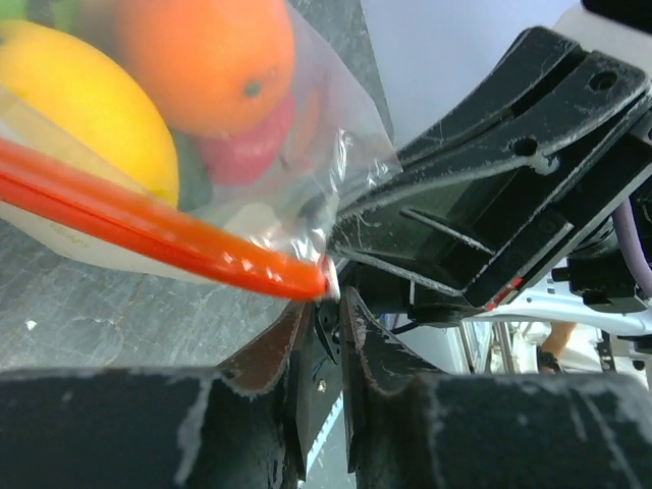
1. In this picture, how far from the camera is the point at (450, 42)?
577 millimeters
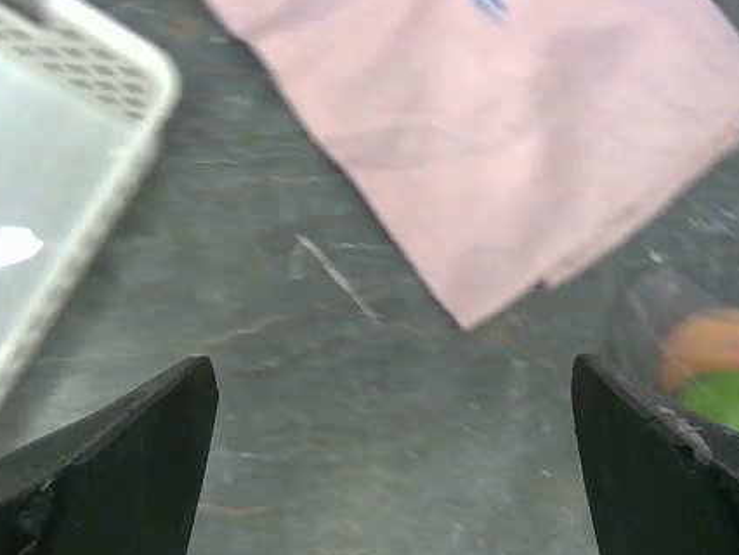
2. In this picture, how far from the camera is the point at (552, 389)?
416 millimeters
